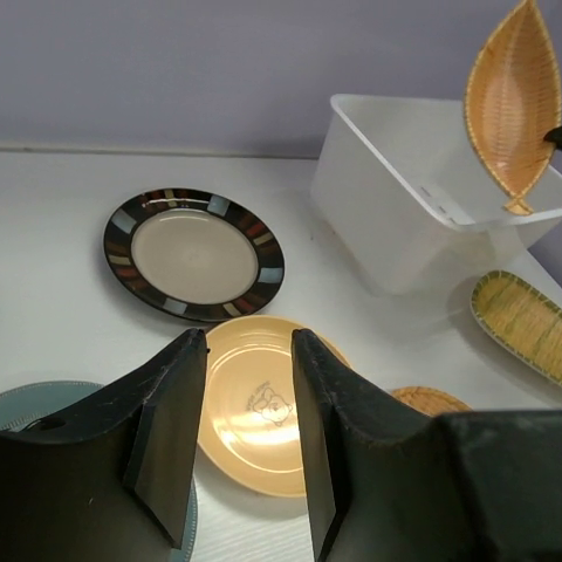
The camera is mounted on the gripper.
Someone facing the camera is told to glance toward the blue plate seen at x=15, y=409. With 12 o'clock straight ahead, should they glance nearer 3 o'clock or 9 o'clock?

3 o'clock

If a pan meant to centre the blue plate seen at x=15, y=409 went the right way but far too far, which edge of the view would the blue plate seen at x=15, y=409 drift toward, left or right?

right

